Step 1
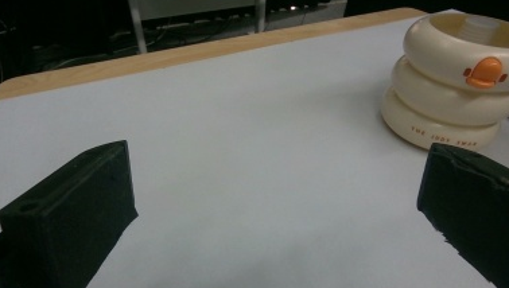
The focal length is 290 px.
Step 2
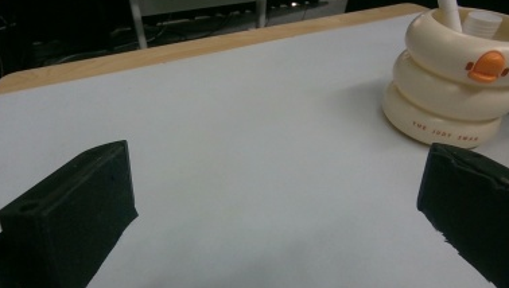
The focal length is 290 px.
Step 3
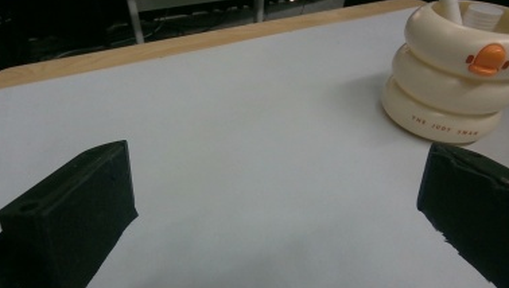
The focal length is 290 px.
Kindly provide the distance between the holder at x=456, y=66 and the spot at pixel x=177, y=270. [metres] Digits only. 0.241
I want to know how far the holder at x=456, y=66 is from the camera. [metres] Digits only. 0.217
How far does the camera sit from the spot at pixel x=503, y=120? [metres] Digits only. 0.298
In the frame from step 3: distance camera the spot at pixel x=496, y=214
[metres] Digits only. 0.066
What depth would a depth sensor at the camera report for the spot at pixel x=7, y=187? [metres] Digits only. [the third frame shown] 0.212
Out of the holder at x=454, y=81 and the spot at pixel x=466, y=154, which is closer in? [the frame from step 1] spot at pixel x=466, y=154
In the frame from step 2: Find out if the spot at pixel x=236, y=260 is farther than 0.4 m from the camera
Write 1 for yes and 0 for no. 0
